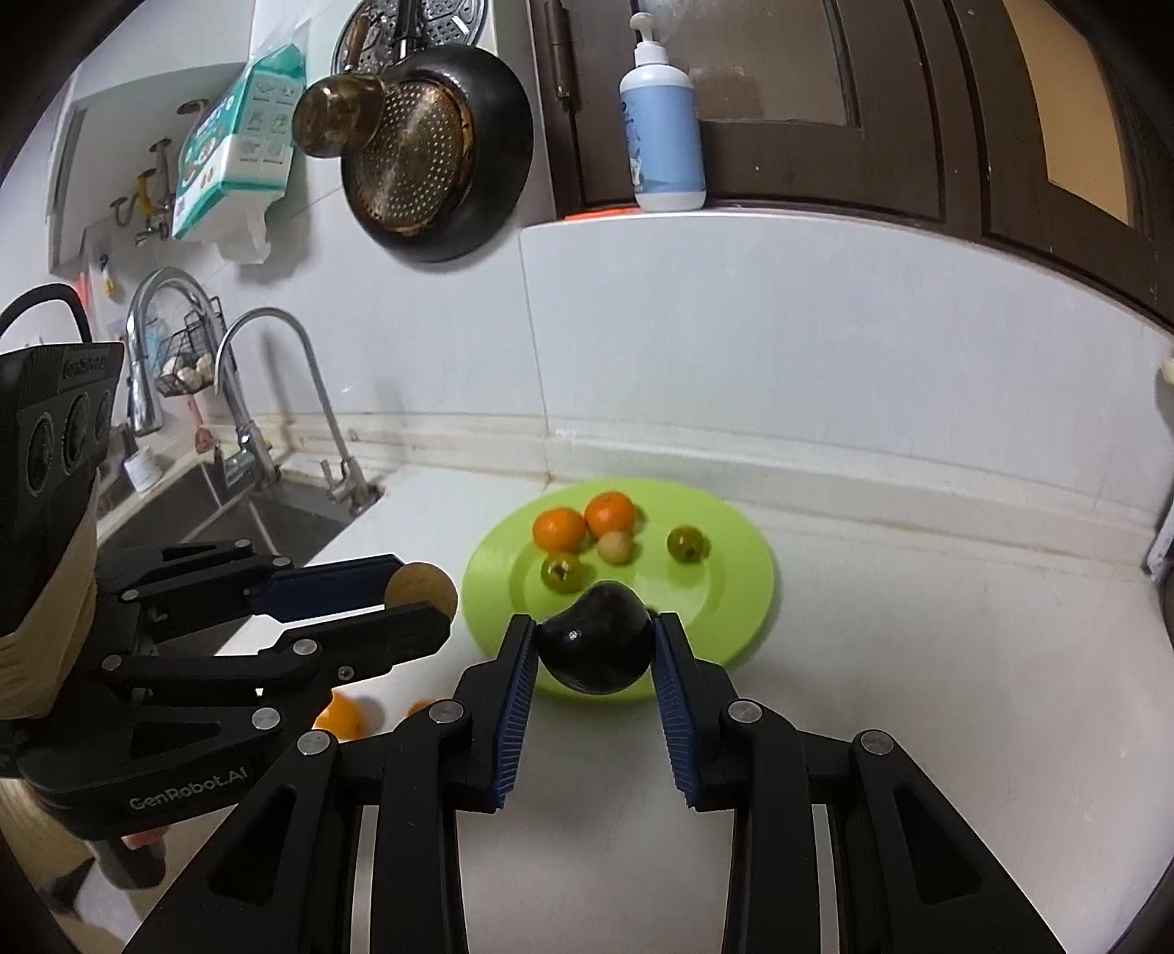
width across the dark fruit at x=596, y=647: 0.030 m
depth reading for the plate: 0.289 m
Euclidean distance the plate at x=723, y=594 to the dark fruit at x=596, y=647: 0.202 m
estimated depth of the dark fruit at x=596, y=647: 0.108 m
